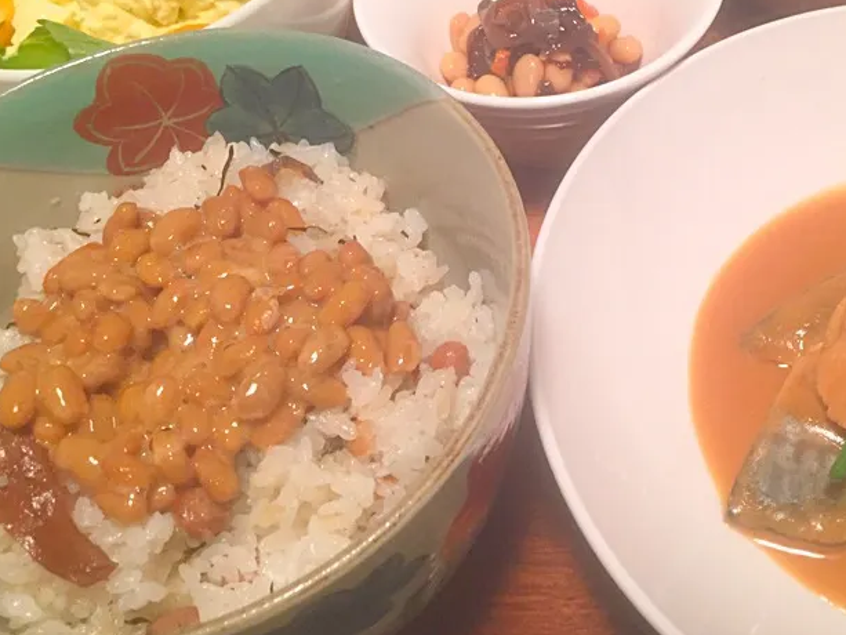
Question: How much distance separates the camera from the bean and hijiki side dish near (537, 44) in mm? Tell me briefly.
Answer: About 370 millimeters from the camera.

